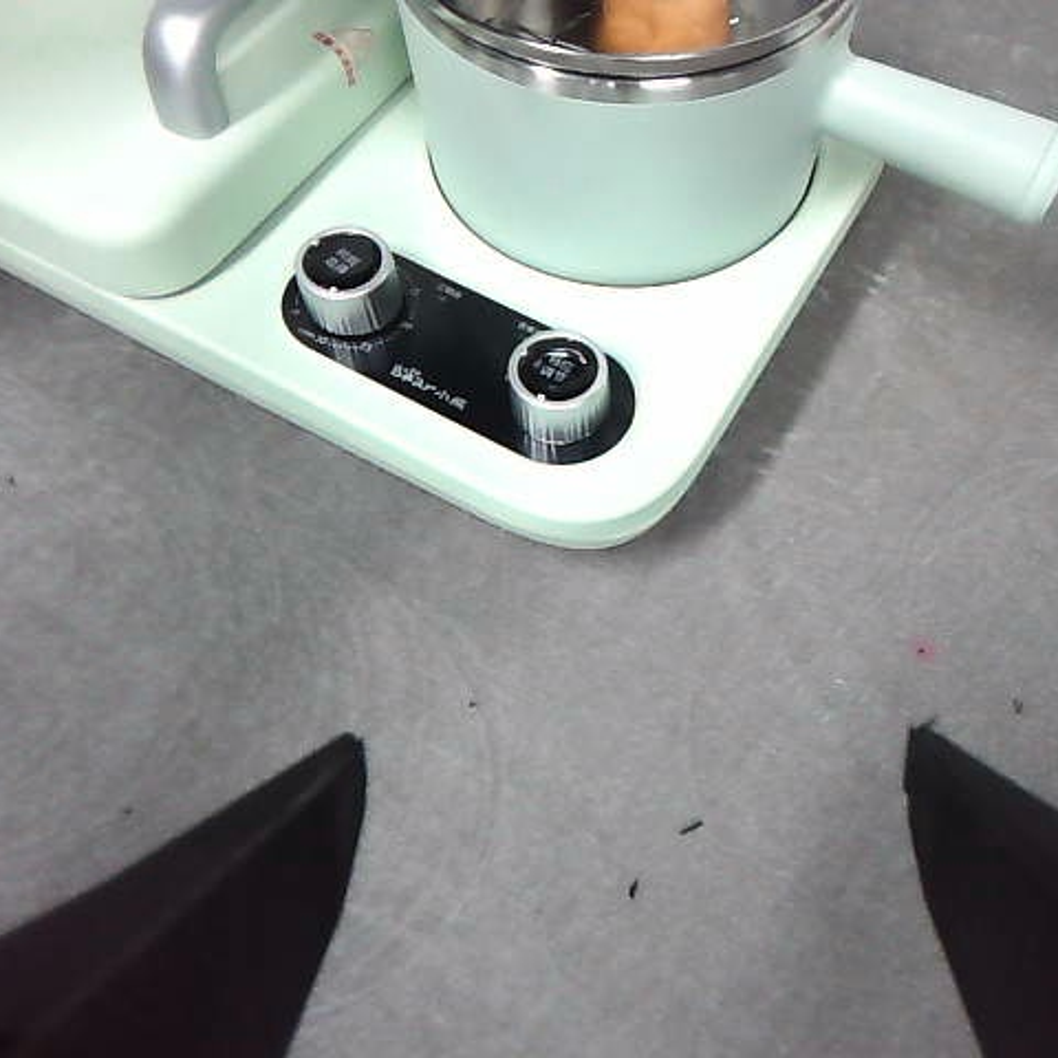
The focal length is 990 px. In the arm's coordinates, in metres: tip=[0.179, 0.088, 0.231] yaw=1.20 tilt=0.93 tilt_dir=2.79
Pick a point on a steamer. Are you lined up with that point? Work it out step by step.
Steamer: pixel (631, 166)
Going straight down, the gripper lands at: (646, 993)
Error right in the image: about -0.003 m
Error up in the image: about 0.224 m
Image right, in the arm's axes = (cos(yaw), sin(yaw)) = (cos(1.20), sin(1.20)) = (0.362, 0.932)
Image up, in the arm's axes = (-sin(yaw), cos(yaw)) = (-0.932, 0.362)
Move = error right * image right + error up * image up = -0.003 * (0.362, 0.932) + 0.224 * (-0.932, 0.362) = (-0.210, 0.078) m
New position = tip + move = (0.179, 0.088) + (-0.210, 0.078) = (-0.031, 0.166) m
Length of the move = sqrt((-0.210)^2 + 0.078^2) = 0.224 m
Lined up (within 0.02 m)? 0.224 >= 0.02, so no
